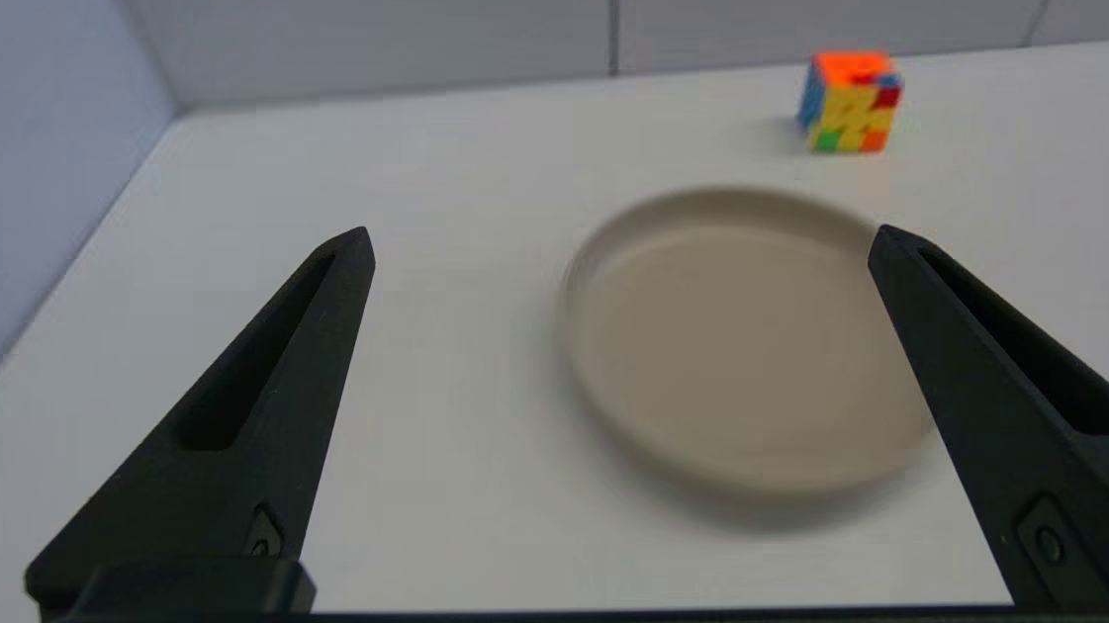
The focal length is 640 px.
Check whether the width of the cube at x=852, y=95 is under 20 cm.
yes
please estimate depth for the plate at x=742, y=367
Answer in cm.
around 34.6 cm
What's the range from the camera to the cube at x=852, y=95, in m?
around 0.467 m
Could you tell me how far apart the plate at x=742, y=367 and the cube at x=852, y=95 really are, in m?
around 0.246 m
